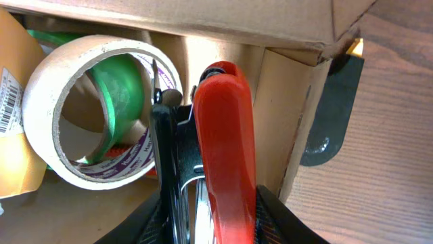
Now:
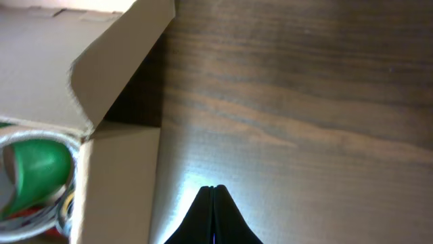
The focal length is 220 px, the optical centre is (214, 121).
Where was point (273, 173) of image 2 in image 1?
[393, 105]
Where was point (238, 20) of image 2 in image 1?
out of view
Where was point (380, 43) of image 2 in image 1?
out of view
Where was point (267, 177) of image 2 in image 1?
[384, 109]
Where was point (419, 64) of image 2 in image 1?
out of view
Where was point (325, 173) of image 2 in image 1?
out of view
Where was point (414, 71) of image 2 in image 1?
out of view
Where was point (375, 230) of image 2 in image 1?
out of view
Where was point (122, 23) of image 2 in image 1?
out of view
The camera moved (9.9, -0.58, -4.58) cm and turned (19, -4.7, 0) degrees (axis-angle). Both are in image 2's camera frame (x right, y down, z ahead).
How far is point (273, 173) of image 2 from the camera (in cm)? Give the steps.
Match in image 1: (393, 105)
Lens distortion: small
Corrected for the turn = (393, 105) rotated by (-19, 4.7, 0) degrees = (432, 181)
Shift in x = 432 - 273 = 159 px
Pixels from centre = 432 - 214 = 218 px
Depth = (focal length * move right - pixels from centre * move ahead) / shift = (220 * 9.9 - 218 * (-4.58)) / 159 = (2178 - (-998.44)) / 159 = 3176.44 / 159 = 20.0 cm
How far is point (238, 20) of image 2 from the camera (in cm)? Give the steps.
Match in image 1: out of view, so can't triangulate
Depth: about 19.9 cm
